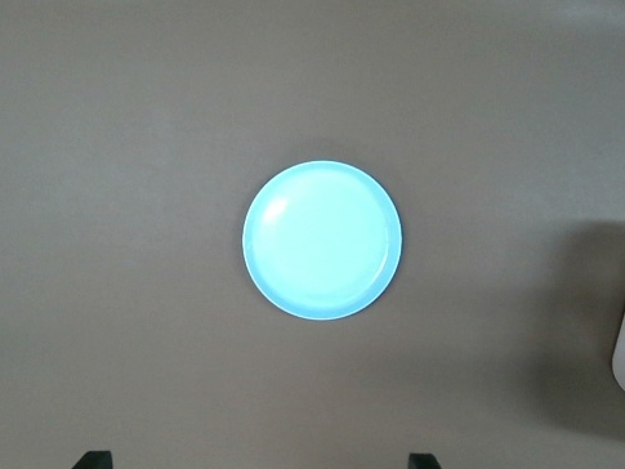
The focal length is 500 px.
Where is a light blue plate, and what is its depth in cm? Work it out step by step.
Location: (322, 229)
Edges: (242, 240), (401, 240)
Apparent size = 401 − 242 = 159 px
Physical size ≈ 18.6 cm
Depth = focal length × physical size ÷ apparent size = 500 × 18.6 ÷ 159 = 58.5 cm
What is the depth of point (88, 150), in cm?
60.8
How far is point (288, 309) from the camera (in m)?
0.60
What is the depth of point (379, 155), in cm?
58.7
